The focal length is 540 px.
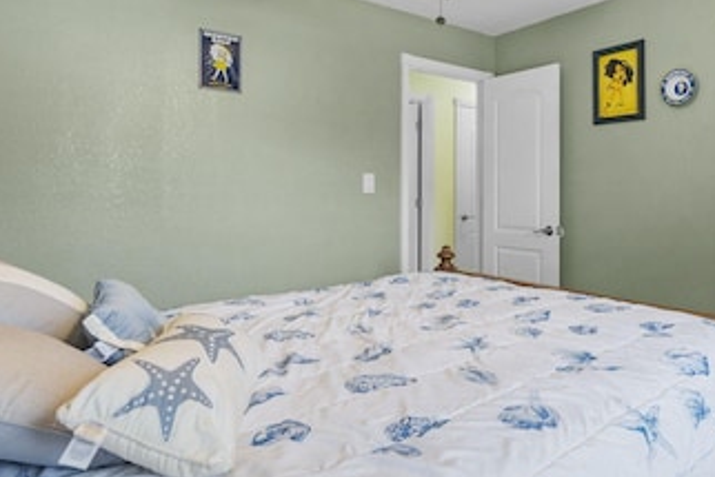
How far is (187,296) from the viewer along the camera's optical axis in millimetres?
2959

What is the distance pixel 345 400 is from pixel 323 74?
2447 mm

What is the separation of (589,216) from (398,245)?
4.04 feet

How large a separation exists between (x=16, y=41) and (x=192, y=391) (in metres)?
2.29

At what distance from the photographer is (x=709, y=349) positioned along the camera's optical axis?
1.20 metres

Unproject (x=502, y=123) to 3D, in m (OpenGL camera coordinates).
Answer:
(1.04, 0.81, -3.61)

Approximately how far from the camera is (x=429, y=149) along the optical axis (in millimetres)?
4750

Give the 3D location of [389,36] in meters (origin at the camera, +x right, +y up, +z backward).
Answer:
(0.24, 1.27, -3.40)

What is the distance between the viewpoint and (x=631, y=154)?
2894 millimetres

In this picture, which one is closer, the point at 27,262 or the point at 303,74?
the point at 27,262

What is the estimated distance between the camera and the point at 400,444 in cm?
91

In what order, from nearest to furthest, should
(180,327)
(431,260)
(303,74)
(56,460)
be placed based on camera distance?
(56,460), (180,327), (303,74), (431,260)

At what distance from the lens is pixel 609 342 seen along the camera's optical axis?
4.36 feet

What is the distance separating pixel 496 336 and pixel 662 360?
468 millimetres

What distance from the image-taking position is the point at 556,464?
842mm

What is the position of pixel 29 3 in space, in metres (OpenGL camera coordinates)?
(-1.31, 0.99, -2.61)

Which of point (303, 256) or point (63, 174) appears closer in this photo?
point (63, 174)

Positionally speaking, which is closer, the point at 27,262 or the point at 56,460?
the point at 56,460

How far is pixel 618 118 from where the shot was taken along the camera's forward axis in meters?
2.94

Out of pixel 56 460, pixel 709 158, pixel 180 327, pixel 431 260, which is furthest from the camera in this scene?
pixel 431 260

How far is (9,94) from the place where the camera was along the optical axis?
8.54ft

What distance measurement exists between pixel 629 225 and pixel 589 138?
0.61 meters

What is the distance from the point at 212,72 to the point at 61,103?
0.65m
